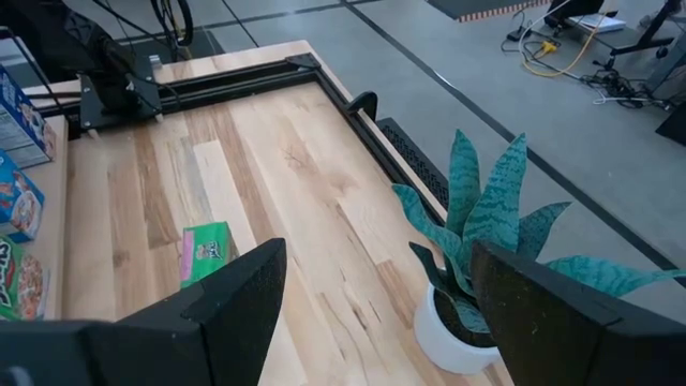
Which is closer: point [57, 144], the plant at [494, 209]?
[a] point [57, 144] [b] the plant at [494, 209]
[b]
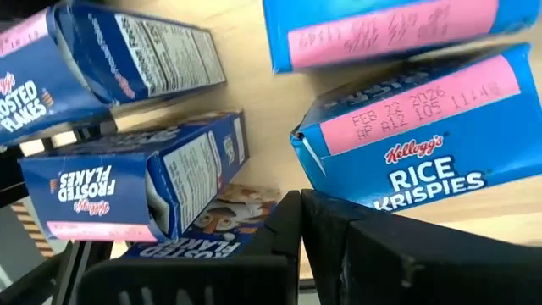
Which is closer: the blue cereal boxes at [406, 136], point [267, 197]?
[a] point [267, 197] [b] the blue cereal boxes at [406, 136]
[b]
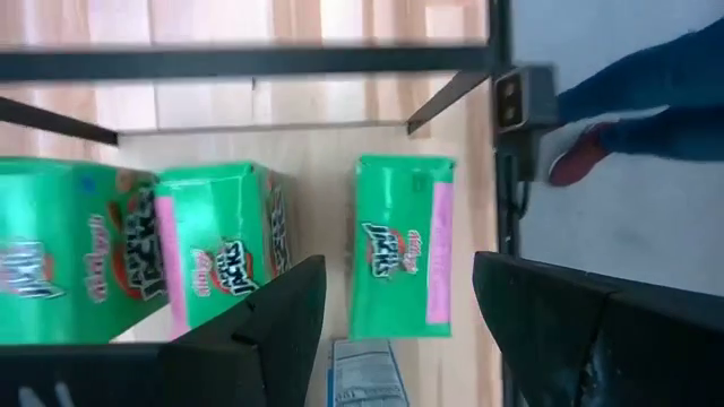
Which is closer: the black rail at [250, 61], point [97, 248]?
[a] the black rail at [250, 61] [b] point [97, 248]
[a]
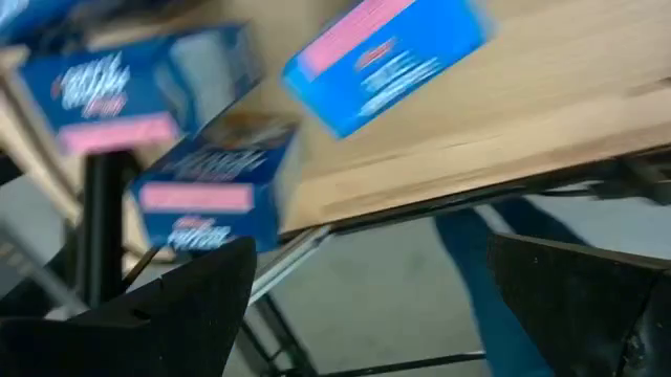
Which is closer: point [379, 330], point [65, 345]?
[a] point [65, 345] [b] point [379, 330]
[a]
